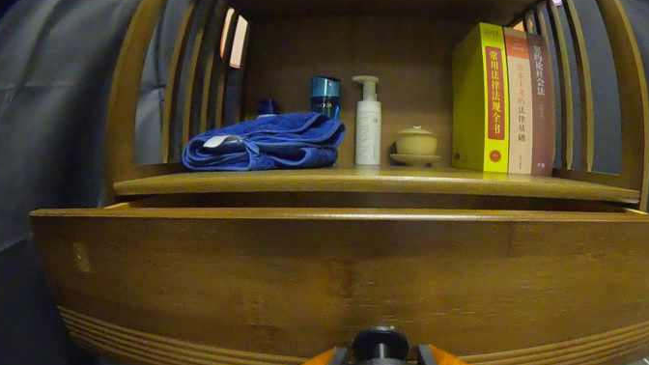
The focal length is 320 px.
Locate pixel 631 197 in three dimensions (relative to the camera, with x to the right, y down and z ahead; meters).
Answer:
(0.294, 0.001, 0.200)

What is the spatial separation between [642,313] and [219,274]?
0.891 feet

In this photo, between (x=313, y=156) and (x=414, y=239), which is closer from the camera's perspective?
(x=414, y=239)

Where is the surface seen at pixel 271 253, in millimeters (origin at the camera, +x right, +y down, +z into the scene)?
(-25, 36, 140)

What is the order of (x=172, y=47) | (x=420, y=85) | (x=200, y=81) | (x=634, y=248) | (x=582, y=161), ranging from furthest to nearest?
(x=172, y=47) > (x=420, y=85) > (x=200, y=81) > (x=582, y=161) > (x=634, y=248)

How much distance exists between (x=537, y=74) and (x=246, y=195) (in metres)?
0.445

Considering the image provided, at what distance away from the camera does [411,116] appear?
56.6 centimetres

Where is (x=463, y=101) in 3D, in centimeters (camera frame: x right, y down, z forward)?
(22.7, -16.6, 48.9)

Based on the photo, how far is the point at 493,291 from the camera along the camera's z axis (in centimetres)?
12.8

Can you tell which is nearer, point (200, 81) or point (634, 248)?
point (634, 248)

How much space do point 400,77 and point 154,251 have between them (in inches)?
21.60

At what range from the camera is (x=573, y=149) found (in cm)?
34.7

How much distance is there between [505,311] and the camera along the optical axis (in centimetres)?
12.7

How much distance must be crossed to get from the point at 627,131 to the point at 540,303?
0.265 m

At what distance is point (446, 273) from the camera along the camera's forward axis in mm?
130

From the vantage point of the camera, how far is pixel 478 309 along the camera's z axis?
5.07 inches

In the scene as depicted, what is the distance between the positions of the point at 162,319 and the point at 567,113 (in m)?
0.518

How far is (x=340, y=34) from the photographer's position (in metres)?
0.581

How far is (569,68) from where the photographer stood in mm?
336

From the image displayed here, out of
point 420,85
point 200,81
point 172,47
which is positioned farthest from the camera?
point 172,47

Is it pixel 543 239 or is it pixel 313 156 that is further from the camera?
pixel 313 156

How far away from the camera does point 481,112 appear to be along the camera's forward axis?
1.341 ft

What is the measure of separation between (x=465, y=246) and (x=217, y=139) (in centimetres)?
31.5
